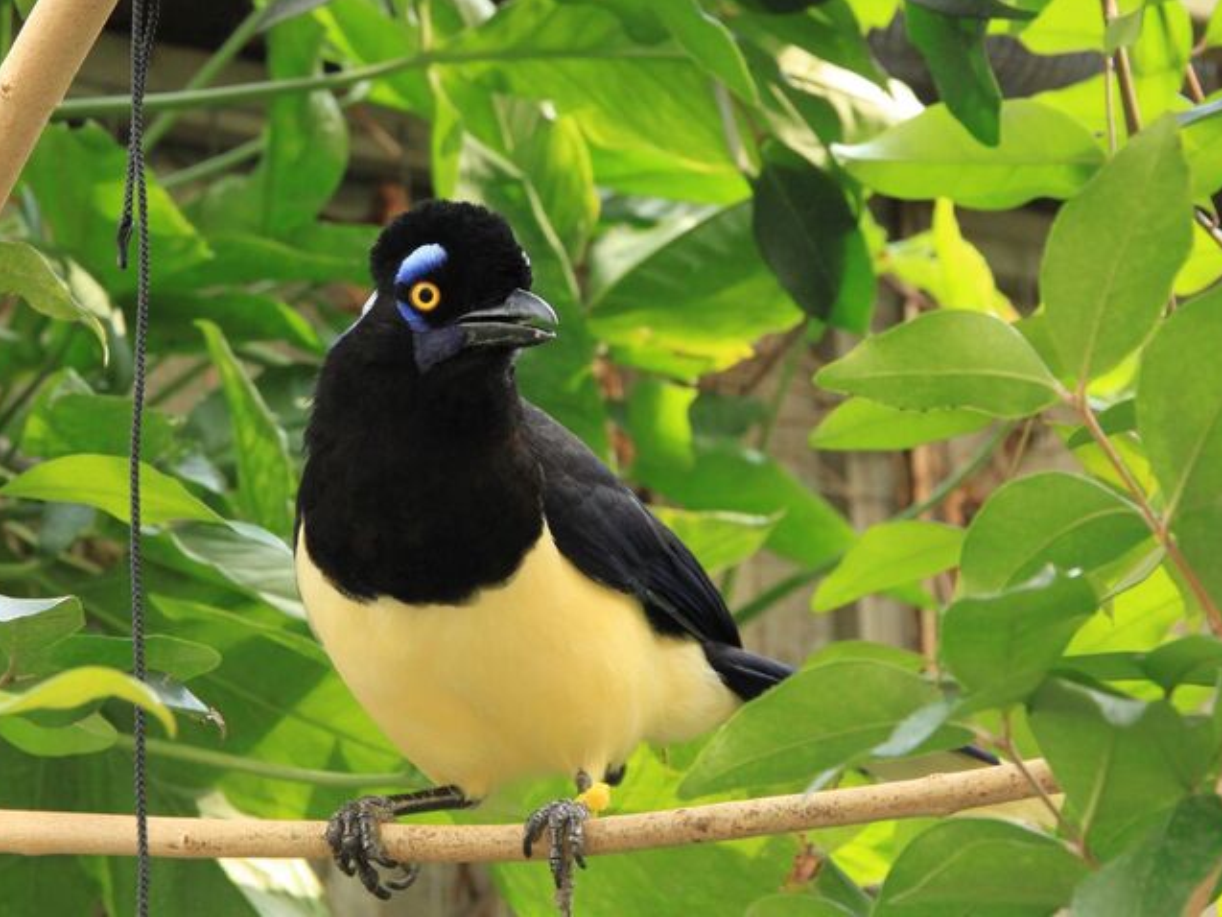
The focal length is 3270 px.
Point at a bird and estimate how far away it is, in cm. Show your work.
Location: (490, 559)
Endpoints: (394, 223), (566, 908)
Apparent size = √((566 - 394)² + (908 - 223)²) = 706 px
True size ≈ 22.3 cm
Depth = focal length × true size / apparent size = 3270 × 22.3 / 706 = 103.3 cm
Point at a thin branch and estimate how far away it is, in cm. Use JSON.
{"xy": [1105, 22], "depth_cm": 105.8}
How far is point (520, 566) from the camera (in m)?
1.033
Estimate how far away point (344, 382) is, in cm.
104.7
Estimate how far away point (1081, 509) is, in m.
0.780
